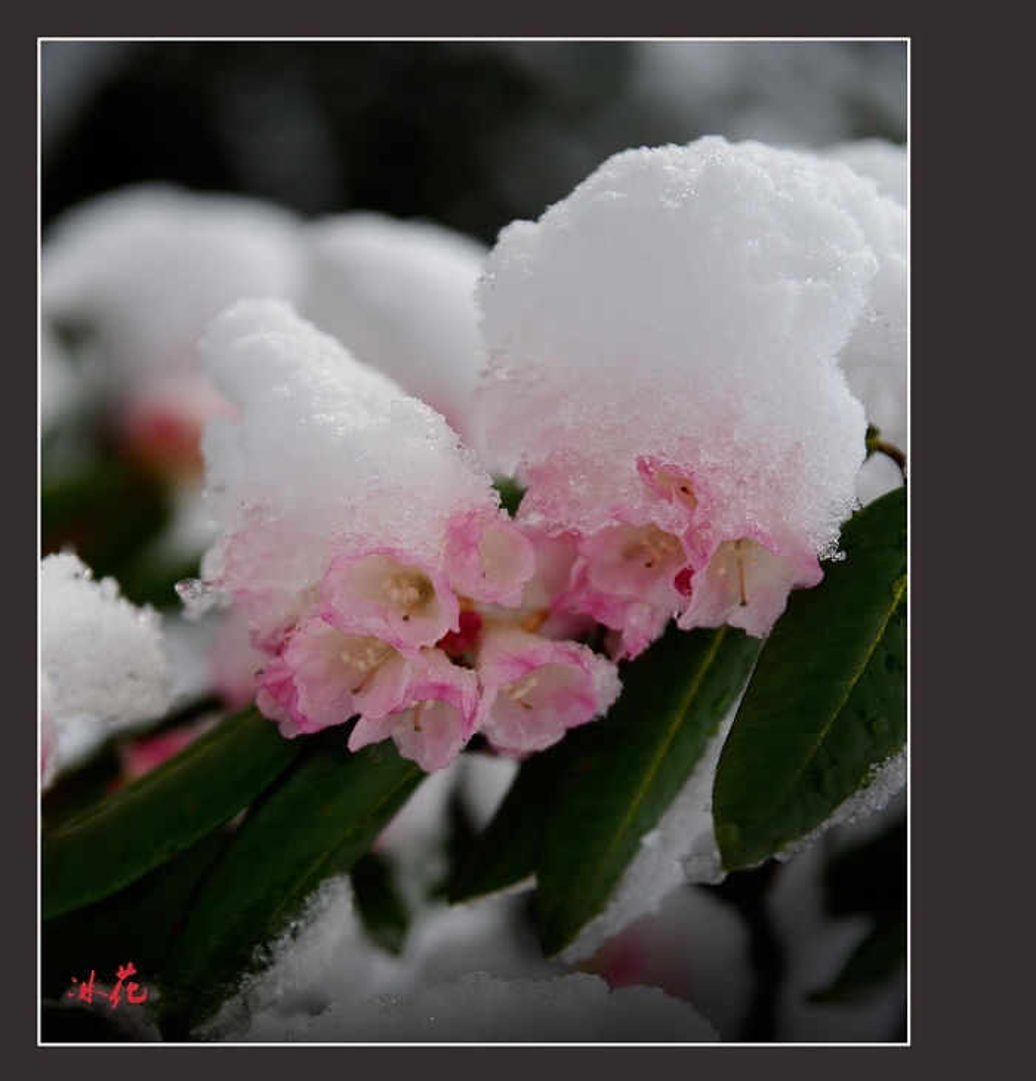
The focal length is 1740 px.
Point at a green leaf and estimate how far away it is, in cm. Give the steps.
Pixel: (820, 695)
Edges: (731, 870), (903, 488)
Apparent size = sqrt((903 - 731)**2 + (870 - 488)**2) = 419 px
Real size ~ 12.2 cm
Depth = focal length * real size / apparent size = 1740 * 12.2 / 419 = 50.7 cm
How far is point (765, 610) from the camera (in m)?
0.50
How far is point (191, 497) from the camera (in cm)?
70.8
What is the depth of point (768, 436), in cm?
48.5
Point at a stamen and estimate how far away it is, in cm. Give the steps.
Pixel: (740, 573)
Edges: (737, 541), (745, 607)
Apparent size = sqrt((745 - 737)**2 + (607 - 541)**2) = 66 px
Real size ~ 1.9 cm
Depth = focal length * real size / apparent size = 1740 * 1.9 / 66 = 50.1 cm
